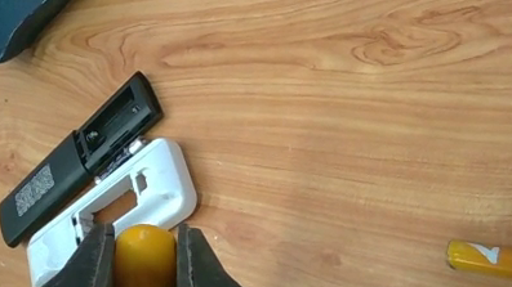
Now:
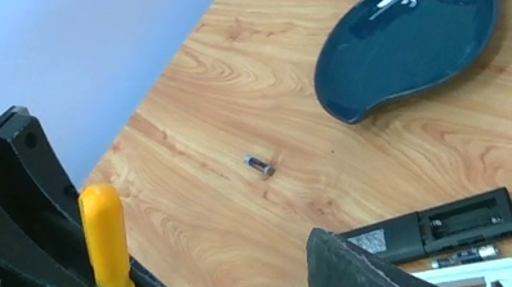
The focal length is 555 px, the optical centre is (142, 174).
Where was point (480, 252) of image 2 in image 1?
[130, 149]
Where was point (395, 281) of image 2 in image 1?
on the gripper
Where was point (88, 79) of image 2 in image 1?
out of view
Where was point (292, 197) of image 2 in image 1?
out of view
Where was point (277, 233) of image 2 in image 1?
out of view
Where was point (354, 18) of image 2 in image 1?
out of view
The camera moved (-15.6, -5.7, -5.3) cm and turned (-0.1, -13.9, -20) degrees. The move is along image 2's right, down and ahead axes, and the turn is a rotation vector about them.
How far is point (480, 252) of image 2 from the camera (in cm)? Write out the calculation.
Match in image 1: (130, 149)
Lens distortion: small
Corrected for the turn = (130, 149) rotated by (0.1, 13.9, 20) degrees = (274, 169)
Disparity in x = 274 − 480 = -206 px
Pixels from centre = 274 − 142 = 132 px
Depth = (focal length × move right − pixels from centre × move ahead) / disparity = (555 × (-15.6) − 132 × (-5.3)) / (-206) = (-8658 − (-699.6)) / (-206) = -7958.4 / (-206) = 38.6 cm
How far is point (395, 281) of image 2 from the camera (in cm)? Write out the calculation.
Match in image 1: it moves with the camera, so can't triangulate
Depth by eye ≈ 10.1 cm
